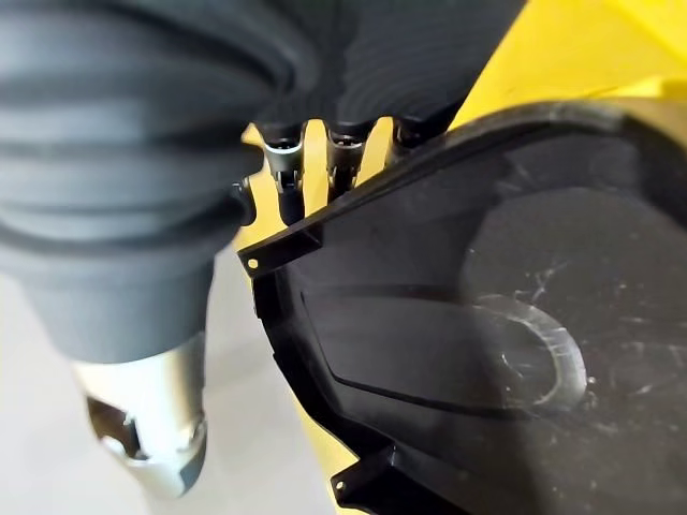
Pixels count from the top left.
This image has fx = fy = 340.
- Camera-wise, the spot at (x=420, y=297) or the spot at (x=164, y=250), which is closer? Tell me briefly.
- It's the spot at (x=164, y=250).
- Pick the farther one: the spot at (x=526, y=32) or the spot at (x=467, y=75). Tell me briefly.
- The farther one is the spot at (x=526, y=32).
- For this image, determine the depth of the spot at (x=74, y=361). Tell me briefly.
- Looks like 6.6 centimetres.
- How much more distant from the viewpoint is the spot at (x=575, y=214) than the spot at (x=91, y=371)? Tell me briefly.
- Close to 4.0 centimetres.
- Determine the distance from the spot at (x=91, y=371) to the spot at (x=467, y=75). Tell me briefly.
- Best guess: 9.8 centimetres.
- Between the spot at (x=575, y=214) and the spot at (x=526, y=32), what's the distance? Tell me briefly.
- Around 10.4 centimetres.
